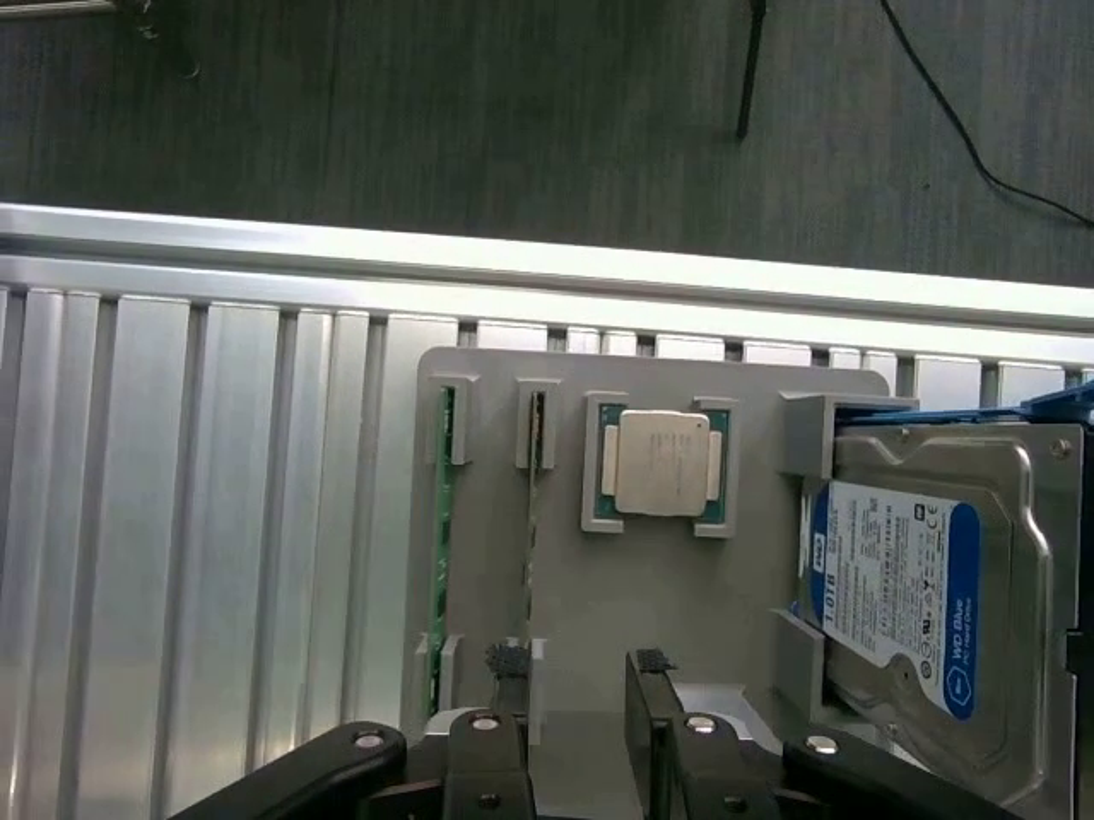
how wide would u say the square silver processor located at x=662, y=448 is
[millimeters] approx. 43mm
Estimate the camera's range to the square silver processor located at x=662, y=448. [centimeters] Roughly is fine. approx. 28cm
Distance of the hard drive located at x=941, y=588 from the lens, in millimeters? approx. 192mm
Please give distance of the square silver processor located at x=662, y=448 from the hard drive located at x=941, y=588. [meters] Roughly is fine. approx. 0.11m
